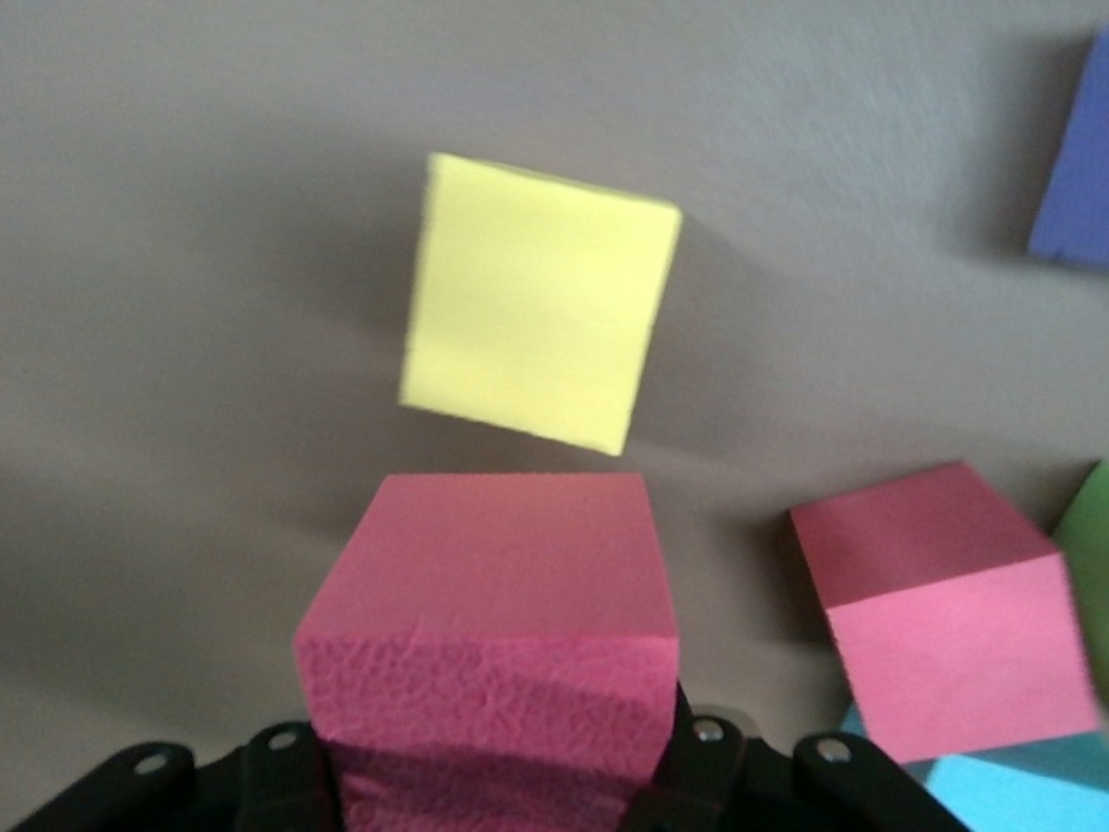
Q1. Not the length, the width: how wide is the yellow block seen at (538, 304)?
A1. About 6.0 cm

Q2. Which is nearest the camera out of the red block seen at (491, 621) and the yellow block seen at (538, 304)?
A2. The red block

